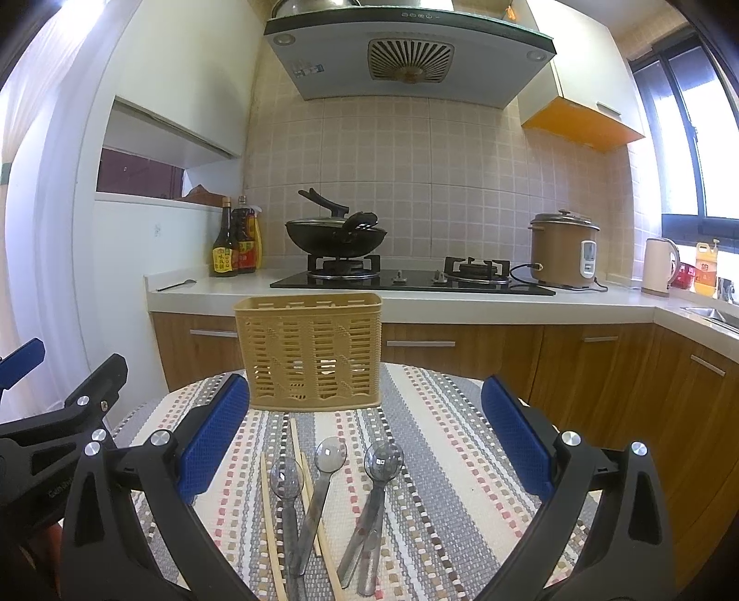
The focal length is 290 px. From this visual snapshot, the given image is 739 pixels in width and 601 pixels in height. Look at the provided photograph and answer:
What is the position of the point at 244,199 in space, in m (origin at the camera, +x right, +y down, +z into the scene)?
(-0.470, -0.384, 0.952)

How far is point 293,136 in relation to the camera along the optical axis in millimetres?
1039

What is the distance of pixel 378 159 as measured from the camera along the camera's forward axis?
1.050m

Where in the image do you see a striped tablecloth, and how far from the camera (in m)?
[444,438], 0.296 m

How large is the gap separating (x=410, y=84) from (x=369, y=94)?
0.589 feet

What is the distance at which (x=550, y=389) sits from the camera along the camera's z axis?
599mm

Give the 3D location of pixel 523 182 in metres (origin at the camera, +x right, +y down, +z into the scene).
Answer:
(0.677, -0.516, 1.029)

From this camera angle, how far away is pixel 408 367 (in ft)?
1.572

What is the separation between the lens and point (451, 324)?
0.567m

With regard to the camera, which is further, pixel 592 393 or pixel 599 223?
pixel 599 223

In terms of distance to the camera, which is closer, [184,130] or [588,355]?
[588,355]

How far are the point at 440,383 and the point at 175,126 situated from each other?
0.987 m

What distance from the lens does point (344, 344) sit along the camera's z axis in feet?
1.118

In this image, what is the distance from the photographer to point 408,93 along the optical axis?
961 mm

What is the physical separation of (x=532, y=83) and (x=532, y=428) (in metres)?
1.335

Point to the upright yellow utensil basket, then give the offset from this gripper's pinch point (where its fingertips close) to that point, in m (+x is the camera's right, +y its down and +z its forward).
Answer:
(315, 352), offset (-0.066, 0.026, 0.209)

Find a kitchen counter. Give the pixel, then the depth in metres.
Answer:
(462, 303), 0.548 metres

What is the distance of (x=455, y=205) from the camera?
1071mm

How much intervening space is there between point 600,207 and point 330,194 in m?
1.313

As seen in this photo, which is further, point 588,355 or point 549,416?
point 549,416
